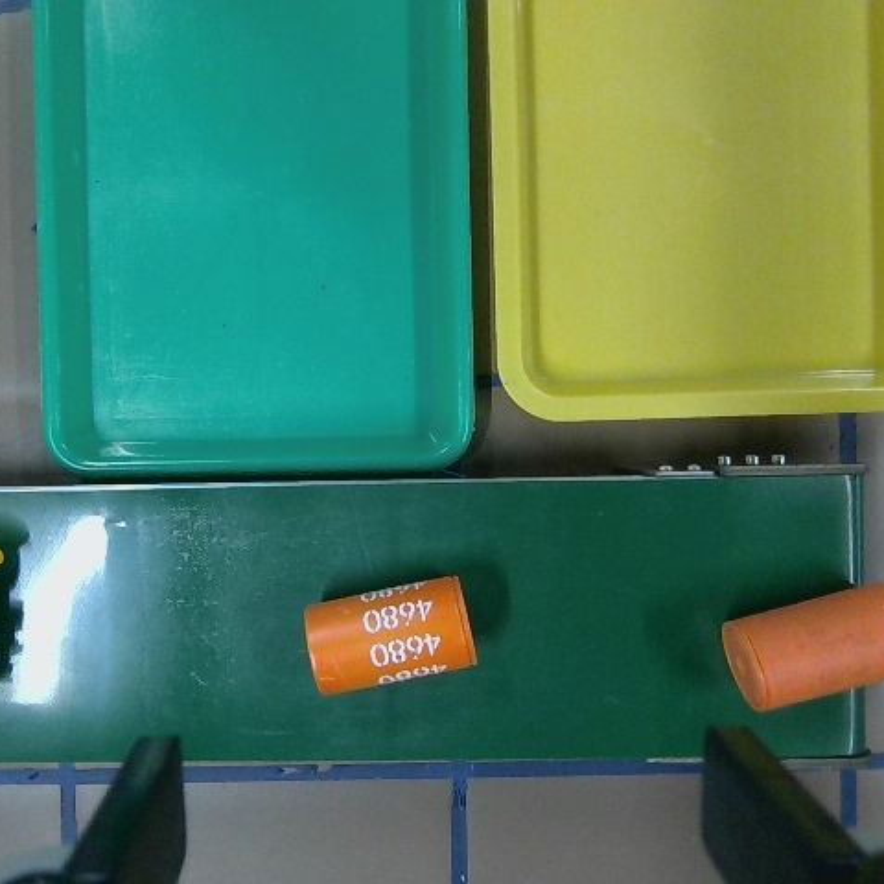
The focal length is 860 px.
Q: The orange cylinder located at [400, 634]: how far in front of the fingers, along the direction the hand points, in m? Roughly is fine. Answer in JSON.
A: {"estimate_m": 0.27}
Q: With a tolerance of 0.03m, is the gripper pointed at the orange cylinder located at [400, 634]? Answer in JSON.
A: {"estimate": false}
